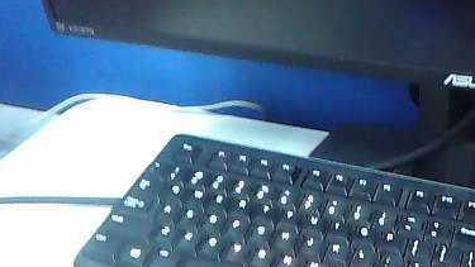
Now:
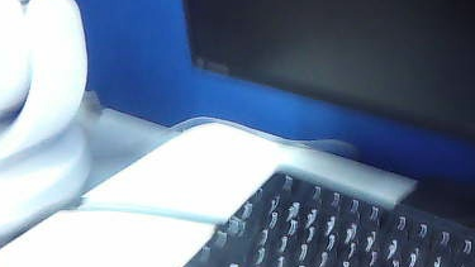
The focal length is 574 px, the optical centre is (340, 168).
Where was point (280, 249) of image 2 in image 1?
[186, 225]
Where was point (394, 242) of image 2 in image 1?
[309, 197]
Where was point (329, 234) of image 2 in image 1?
[239, 200]
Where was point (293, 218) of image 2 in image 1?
[197, 189]
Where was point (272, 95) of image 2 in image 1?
[159, 60]
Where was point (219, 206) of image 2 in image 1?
[113, 186]
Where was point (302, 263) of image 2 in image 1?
[212, 236]
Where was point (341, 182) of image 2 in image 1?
[246, 144]
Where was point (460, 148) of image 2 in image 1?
[367, 91]
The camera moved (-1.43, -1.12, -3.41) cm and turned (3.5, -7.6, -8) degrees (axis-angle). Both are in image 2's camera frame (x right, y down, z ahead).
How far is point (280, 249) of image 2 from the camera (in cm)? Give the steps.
In image 1: (186, 225)
Lens distortion: small
With the camera's turn undone = (186, 225) rotated by (-3.5, 7.6, 8) degrees = (256, 242)
Disparity in x = 256 - 280 = -24 px
Pixels from centre = 256 - 340 = -84 px
Depth = (focal length × move right - pixels from centre × move ahead) / disparity = (574 × (-1.43) - (-84) × (-3.41)) / (-24) = (-820.82 - 286.44) / (-24) = -1107.26 / (-24) = 46.1 cm
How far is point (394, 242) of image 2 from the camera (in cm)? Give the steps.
In image 1: (309, 197)
Lens distortion: small
With the camera's turn undone = (309, 197) rotated by (-3.5, 7.6, 8) degrees = (379, 233)
Disparity in x = 379 - 394 = -15 px
Pixels from centre = 379 - 340 = 39 px
Depth = (focal length × move right - pixels from centre × move ahead) / disparity = (574 × (-1.43) - 39 × (-3.41)) / (-15) = (-820.82 - (-132.99)) / (-15) = -687.83 / (-15) = 45.9 cm
